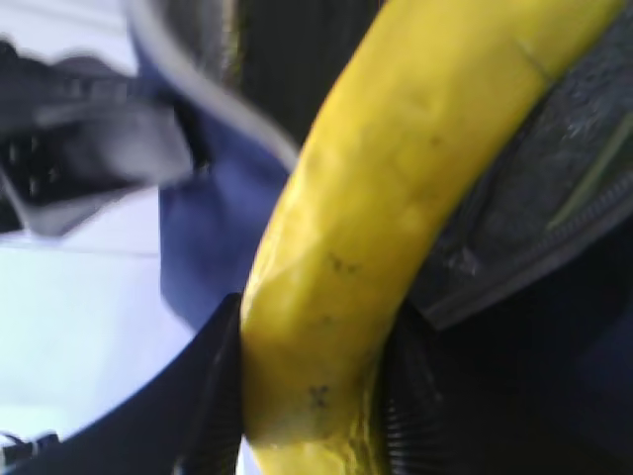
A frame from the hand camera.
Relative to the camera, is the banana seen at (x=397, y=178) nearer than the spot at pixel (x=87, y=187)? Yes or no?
yes
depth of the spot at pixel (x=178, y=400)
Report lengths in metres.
approximately 0.073 metres
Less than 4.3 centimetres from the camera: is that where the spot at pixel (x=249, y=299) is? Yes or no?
no
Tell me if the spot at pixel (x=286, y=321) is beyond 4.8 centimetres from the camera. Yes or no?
yes
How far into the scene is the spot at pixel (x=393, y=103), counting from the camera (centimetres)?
approximately 8.0 centimetres
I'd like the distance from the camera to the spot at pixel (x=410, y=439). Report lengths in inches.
approximately 3.3 inches
